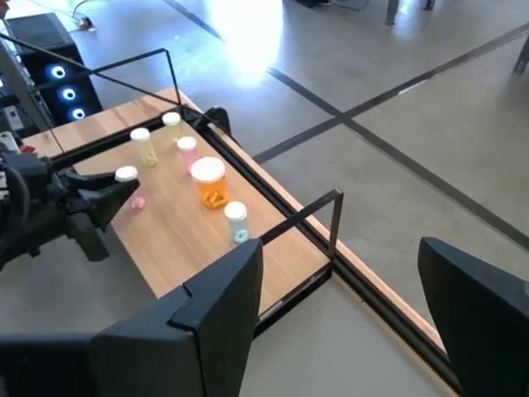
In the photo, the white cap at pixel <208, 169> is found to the left of the gripper.
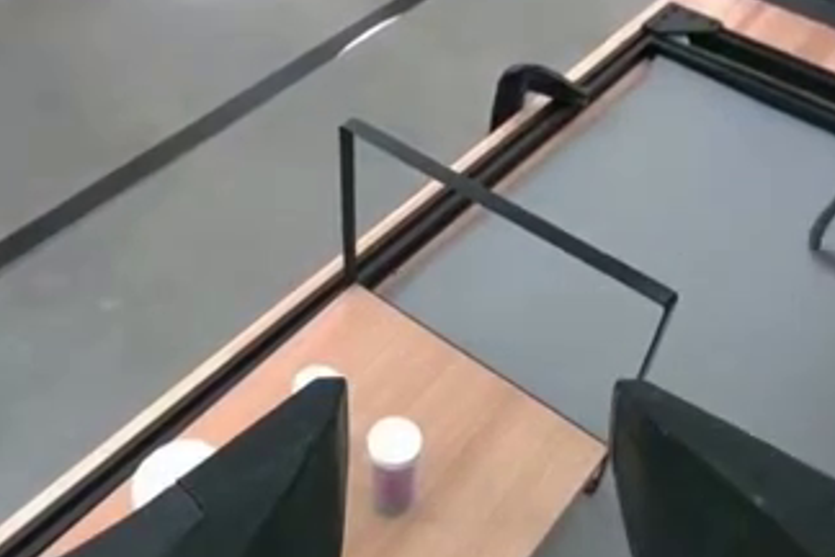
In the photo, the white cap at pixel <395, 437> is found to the left of the gripper.
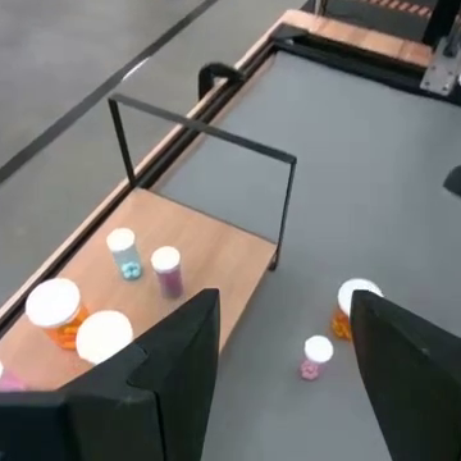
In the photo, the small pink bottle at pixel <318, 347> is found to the right of the gripper.
